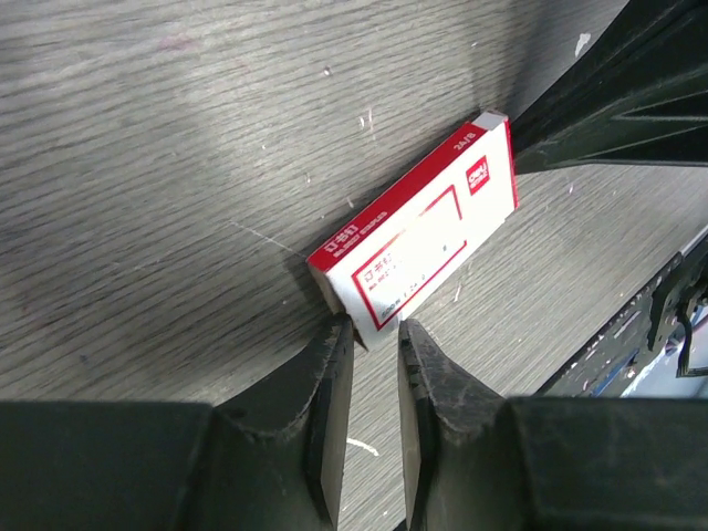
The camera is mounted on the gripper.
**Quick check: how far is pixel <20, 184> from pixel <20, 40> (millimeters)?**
24 mm.

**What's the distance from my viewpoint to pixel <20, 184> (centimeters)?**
8.7 cm.

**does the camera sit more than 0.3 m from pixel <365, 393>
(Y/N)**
N.

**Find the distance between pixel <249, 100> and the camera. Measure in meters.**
0.106 m.

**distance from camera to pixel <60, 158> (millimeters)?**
89 mm.

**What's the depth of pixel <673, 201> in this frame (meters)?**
0.310 m.

